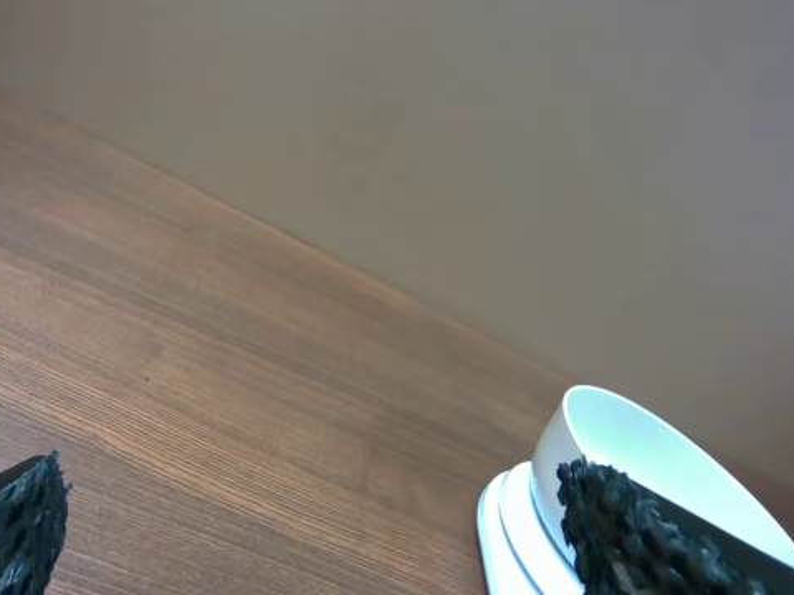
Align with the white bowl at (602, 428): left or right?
Right
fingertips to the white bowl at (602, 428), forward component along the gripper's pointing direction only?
About 236mm
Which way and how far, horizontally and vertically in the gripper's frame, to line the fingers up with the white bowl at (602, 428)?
Right 199mm, down 183mm
